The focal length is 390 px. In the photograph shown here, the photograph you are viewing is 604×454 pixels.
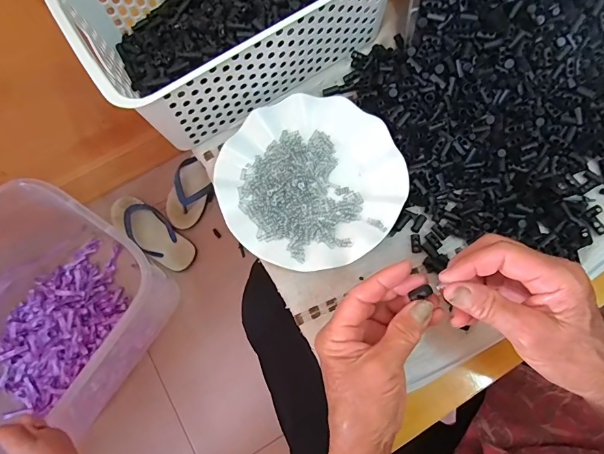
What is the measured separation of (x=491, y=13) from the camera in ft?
1.24

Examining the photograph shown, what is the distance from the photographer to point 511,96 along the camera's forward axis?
1.310 feet

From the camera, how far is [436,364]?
353 mm

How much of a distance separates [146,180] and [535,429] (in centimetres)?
93.8

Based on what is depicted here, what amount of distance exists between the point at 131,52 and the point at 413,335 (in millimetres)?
428

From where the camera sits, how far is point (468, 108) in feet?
1.32

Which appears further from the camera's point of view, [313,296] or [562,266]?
[313,296]

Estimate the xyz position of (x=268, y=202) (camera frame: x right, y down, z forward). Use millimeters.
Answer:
(-34, -25, 394)

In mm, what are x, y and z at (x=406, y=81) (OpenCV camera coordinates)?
(107, -148, 394)

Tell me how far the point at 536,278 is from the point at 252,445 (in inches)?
29.74

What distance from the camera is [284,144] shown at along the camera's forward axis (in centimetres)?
41.4

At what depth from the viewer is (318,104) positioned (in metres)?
0.42

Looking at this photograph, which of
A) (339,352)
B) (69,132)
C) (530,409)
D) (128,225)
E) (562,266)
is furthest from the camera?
(128,225)

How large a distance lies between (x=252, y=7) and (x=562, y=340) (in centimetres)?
40.6

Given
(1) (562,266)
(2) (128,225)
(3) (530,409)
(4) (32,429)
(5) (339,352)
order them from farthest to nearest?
1. (2) (128,225)
2. (4) (32,429)
3. (3) (530,409)
4. (5) (339,352)
5. (1) (562,266)

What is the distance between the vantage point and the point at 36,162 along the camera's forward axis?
0.78 meters

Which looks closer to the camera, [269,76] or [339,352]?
[339,352]

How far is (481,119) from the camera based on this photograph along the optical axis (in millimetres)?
400

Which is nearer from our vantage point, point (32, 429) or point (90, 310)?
point (32, 429)

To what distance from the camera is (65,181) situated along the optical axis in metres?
0.84

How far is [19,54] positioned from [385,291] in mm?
723

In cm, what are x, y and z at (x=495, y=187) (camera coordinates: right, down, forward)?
(19.5, -4.0, 38.7)

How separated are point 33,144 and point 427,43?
2.420 feet
